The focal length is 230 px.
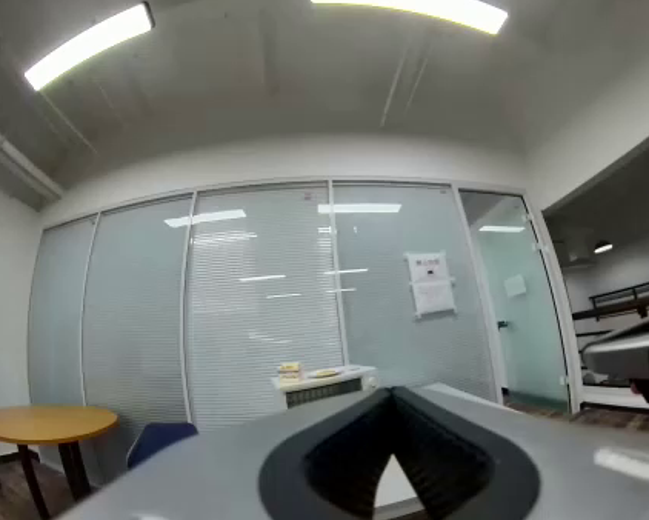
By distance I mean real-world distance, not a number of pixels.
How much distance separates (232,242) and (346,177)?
0.984m

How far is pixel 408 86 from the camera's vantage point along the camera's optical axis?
2035 mm

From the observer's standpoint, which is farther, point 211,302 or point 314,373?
point 211,302

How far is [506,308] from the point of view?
205.6cm

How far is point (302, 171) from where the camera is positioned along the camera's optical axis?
6.084ft

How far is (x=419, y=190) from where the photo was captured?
70.77 inches

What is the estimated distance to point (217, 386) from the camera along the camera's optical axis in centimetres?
135.4

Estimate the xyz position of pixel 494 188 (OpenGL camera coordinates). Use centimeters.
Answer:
(159.9, 73.6, -180.2)

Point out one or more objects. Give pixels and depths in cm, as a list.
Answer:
- oven [323,383]: 81.1 cm

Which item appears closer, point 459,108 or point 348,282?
point 348,282

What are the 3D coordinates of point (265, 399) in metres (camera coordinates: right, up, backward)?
(-0.402, -0.853, -1.323)

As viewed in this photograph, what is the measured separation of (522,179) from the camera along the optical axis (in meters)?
1.863

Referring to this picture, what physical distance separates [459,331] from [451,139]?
1.914m

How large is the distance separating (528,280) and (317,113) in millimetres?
2724

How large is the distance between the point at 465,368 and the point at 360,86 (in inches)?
111.88

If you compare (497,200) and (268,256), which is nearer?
(268,256)

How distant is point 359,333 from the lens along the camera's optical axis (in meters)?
1.444

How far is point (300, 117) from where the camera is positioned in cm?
207.3
